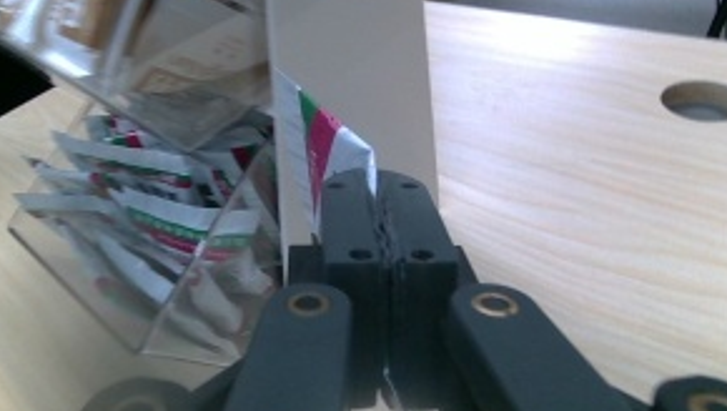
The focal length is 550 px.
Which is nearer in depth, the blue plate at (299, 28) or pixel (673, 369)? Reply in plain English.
I can't see the blue plate here.
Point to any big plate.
I can't see the big plate here.
